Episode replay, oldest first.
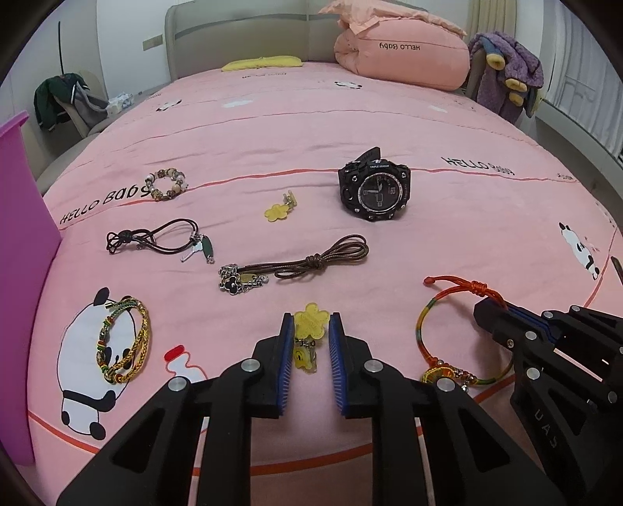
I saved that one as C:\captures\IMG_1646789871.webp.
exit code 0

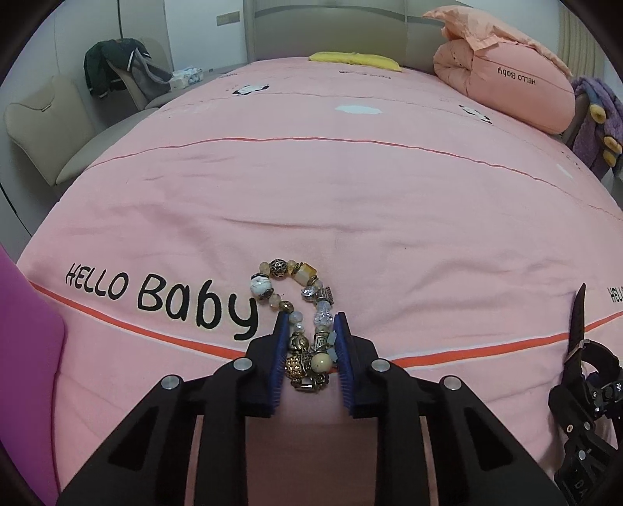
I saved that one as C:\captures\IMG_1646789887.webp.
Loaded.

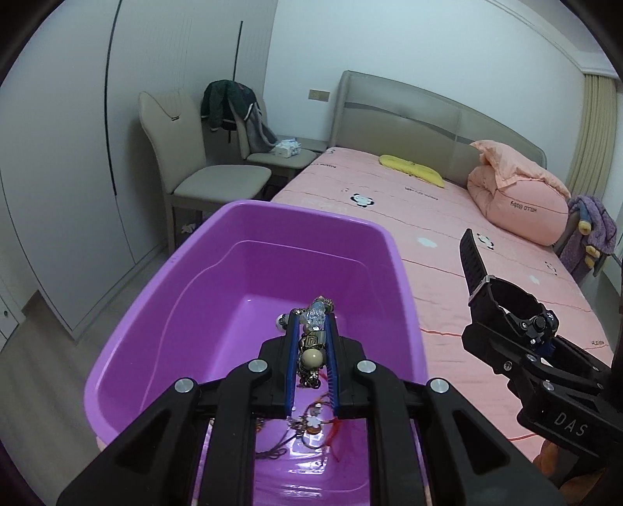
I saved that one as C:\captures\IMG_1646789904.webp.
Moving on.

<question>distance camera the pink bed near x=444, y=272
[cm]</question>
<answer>60.1cm</answer>
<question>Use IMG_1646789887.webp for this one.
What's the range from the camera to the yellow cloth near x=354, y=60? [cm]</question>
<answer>84.9cm</answer>
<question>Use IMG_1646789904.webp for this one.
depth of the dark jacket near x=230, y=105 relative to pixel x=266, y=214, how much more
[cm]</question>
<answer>71.3cm</answer>
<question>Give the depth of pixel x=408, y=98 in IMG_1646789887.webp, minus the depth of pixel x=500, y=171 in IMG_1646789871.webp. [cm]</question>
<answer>12.8cm</answer>
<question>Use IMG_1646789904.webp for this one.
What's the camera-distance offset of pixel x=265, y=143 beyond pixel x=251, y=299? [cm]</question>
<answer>85.5cm</answer>
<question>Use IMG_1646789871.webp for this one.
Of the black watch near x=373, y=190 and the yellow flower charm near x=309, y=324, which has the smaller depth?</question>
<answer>the yellow flower charm</answer>
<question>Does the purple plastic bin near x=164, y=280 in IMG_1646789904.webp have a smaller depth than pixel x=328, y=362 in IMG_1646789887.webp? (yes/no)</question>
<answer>no</answer>
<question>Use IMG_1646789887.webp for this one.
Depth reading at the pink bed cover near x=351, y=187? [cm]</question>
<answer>18.4cm</answer>
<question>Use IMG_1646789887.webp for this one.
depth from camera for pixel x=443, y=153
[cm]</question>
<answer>24.0cm</answer>
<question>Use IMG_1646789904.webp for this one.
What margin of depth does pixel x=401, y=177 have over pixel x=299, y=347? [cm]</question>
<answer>120.0cm</answer>
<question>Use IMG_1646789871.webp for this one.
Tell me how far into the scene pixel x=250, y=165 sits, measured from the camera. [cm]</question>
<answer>25.0cm</answer>
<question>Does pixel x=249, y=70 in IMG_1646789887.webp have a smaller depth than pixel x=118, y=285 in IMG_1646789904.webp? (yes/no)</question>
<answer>yes</answer>
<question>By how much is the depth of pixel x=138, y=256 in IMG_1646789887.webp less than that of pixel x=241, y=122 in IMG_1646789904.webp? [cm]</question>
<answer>100.6cm</answer>
